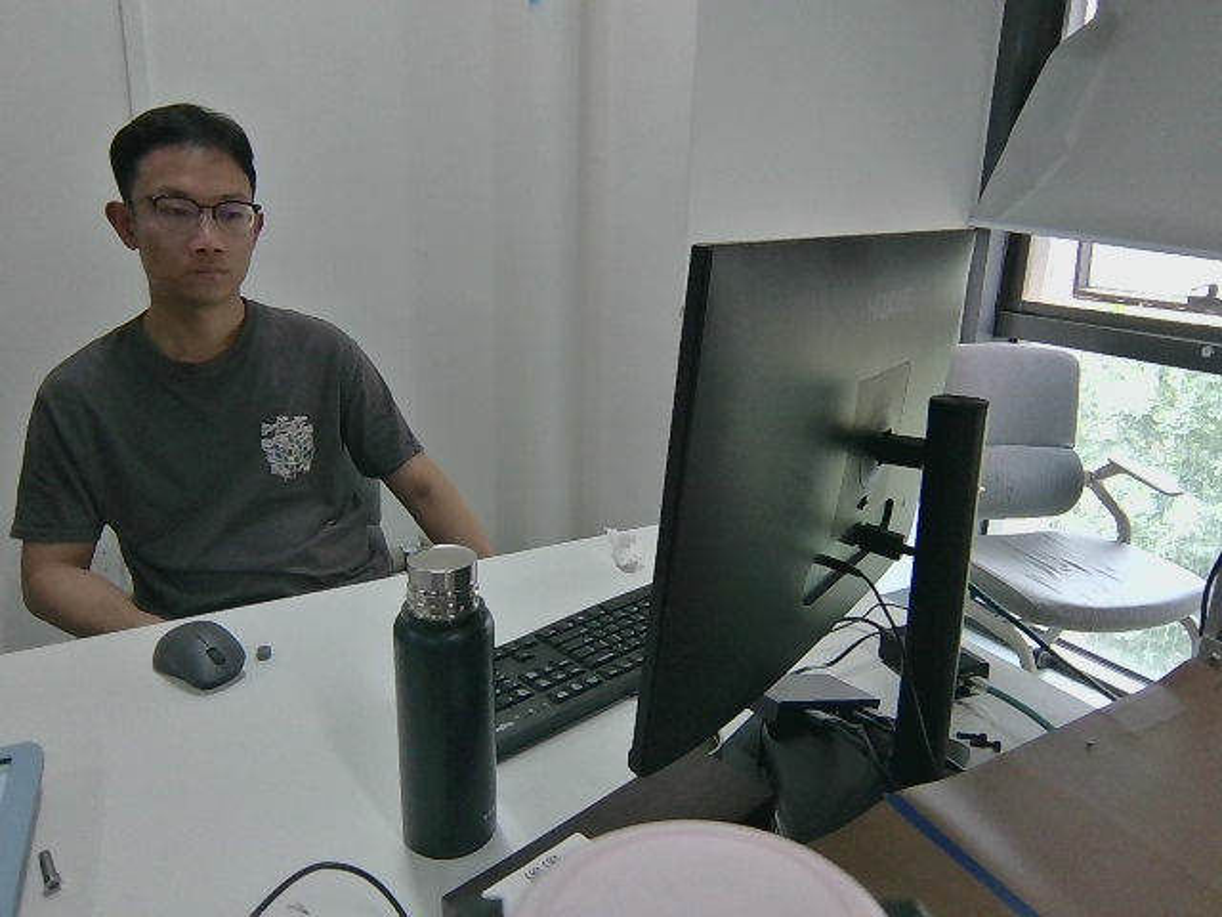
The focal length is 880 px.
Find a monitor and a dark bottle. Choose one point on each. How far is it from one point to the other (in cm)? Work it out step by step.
Monitor: at (816, 342), depth ≈ 55.0 cm
Dark bottle: at (443, 625), depth ≈ 60.0 cm
Offset across the image ≈ 30.5 cm
Depth offset = 60.0 - 55.0 = 5.0 cm
Straight-line distance = sqrt(offset across the image^2 + depth offset^2) = sqrt(30.5^2 + 5.0^2) = 30.9 cm
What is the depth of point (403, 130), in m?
2.162
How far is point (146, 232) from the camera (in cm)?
116.5
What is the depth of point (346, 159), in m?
2.109
